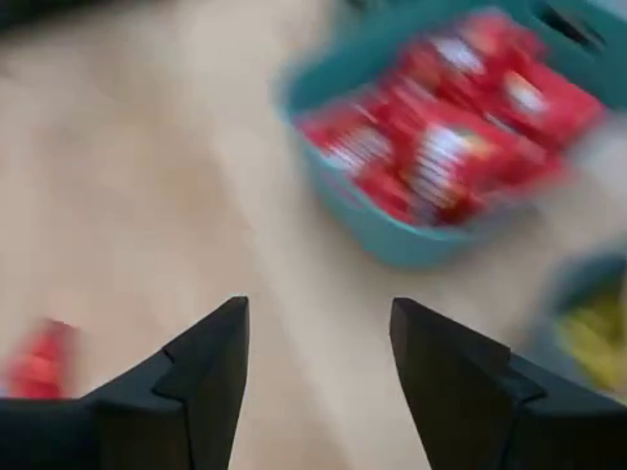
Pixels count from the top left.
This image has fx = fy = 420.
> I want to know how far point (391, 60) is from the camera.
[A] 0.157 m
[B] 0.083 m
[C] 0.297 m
C
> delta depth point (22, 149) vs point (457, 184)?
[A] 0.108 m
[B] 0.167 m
A
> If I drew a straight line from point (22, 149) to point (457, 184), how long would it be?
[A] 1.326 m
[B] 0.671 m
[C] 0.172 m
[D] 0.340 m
D
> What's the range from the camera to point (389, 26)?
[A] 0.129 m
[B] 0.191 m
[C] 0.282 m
C
